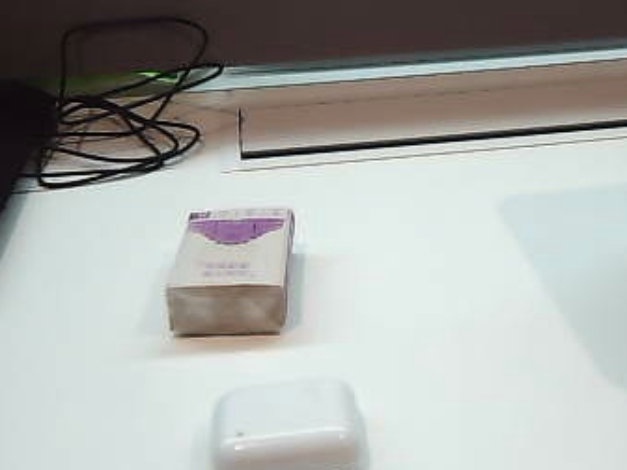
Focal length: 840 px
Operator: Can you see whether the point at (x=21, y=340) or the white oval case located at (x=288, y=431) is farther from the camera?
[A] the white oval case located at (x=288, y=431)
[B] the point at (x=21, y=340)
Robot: [B]
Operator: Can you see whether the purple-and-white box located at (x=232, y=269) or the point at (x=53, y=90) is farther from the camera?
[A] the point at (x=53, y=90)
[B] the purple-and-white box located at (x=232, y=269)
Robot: [A]
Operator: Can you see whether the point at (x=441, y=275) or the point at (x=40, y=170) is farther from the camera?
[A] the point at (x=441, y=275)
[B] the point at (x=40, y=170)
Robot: [B]
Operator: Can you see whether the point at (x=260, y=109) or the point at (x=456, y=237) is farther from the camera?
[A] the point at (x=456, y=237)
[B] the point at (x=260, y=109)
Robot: [B]
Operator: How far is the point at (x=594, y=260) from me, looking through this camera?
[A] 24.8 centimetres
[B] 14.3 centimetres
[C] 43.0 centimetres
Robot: [C]
